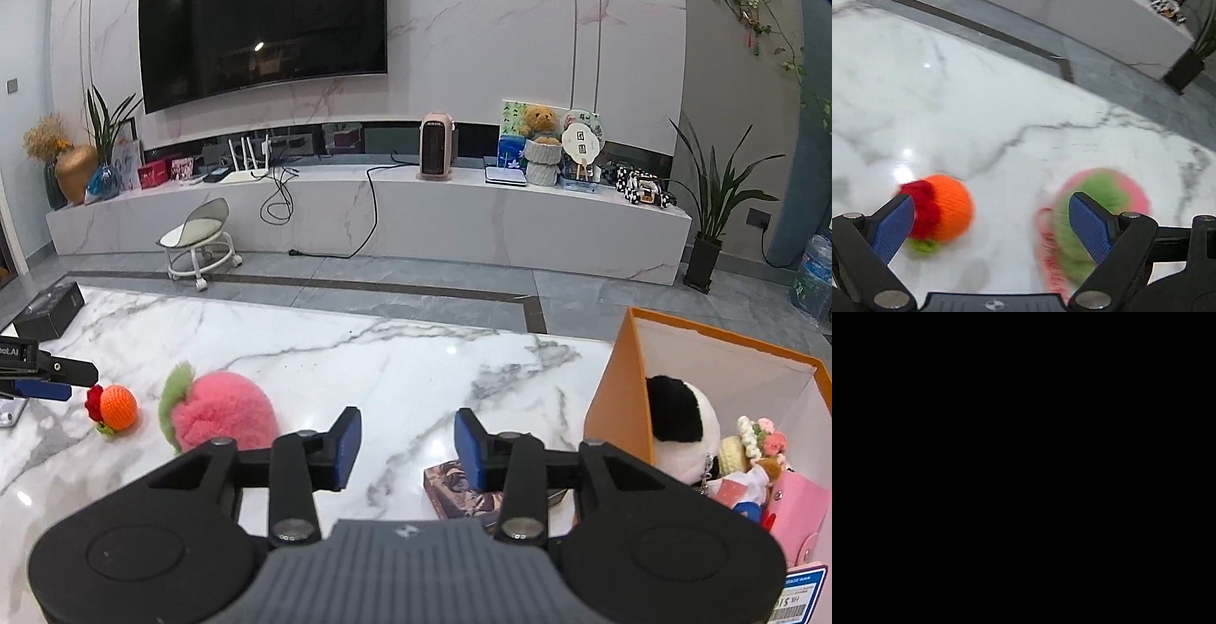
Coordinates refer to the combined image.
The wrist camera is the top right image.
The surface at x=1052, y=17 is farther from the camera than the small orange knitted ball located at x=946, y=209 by 1.179 m.
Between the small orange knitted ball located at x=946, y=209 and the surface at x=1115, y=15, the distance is 1.410 m.
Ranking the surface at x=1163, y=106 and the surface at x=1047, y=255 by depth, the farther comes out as the surface at x=1163, y=106.
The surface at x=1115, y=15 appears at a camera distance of 1.369 m.
